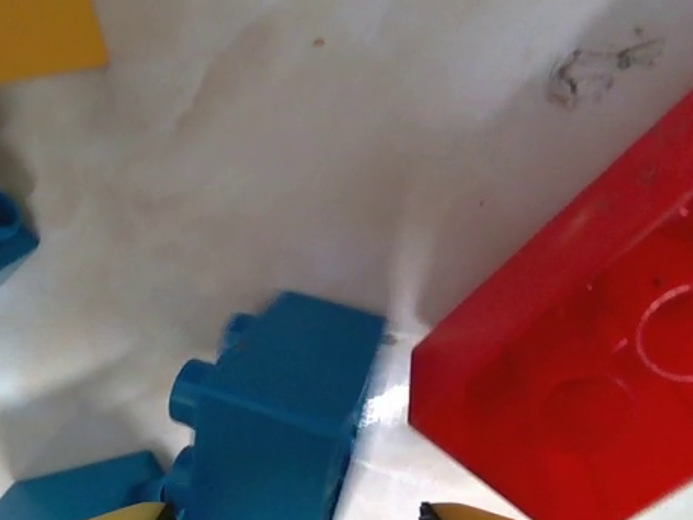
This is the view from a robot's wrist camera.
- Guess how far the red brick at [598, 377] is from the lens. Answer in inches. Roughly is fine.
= 3
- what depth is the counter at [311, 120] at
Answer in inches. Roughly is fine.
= 3
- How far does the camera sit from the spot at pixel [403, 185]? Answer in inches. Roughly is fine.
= 4
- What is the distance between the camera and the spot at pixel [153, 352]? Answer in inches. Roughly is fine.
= 4
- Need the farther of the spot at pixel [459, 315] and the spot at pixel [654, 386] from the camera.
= spot at pixel [459, 315]
